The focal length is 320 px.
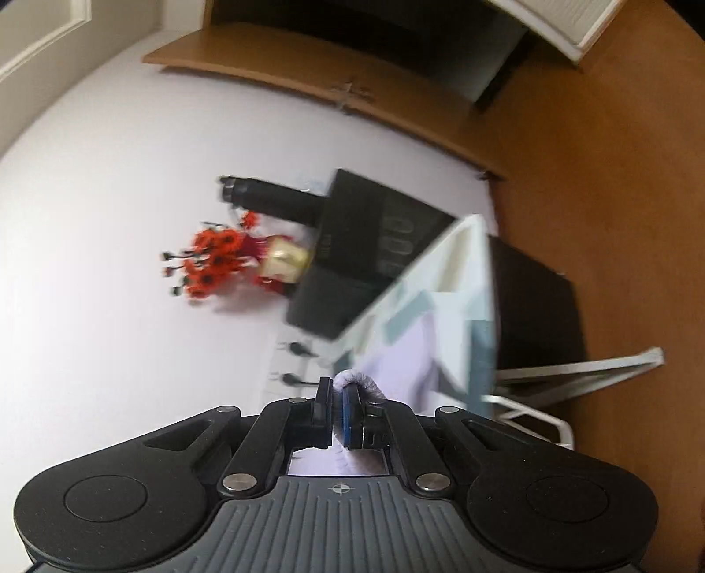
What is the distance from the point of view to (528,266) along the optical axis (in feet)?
2.853

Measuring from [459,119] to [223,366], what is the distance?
5.689 feet

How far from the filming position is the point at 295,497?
0.054 meters

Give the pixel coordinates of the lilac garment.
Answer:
(352,377)

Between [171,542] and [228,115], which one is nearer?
[171,542]

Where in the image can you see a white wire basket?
(551, 396)

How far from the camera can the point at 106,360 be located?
69.2 centimetres

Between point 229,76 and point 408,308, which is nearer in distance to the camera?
point 408,308

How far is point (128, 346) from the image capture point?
72.5cm

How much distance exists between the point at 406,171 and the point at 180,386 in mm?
1180

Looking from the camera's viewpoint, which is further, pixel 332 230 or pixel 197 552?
pixel 332 230

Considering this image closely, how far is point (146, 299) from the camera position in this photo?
78.4 centimetres

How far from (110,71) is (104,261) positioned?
124.7 centimetres

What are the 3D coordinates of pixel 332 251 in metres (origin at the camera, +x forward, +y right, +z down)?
(0.658, -0.011, -0.119)

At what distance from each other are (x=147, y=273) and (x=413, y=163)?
1.158 metres

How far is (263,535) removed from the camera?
0.044 meters

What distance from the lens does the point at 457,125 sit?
4.928ft

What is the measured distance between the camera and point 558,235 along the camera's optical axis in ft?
3.397

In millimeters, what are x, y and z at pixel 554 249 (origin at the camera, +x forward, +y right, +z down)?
(1049, 819, -234)
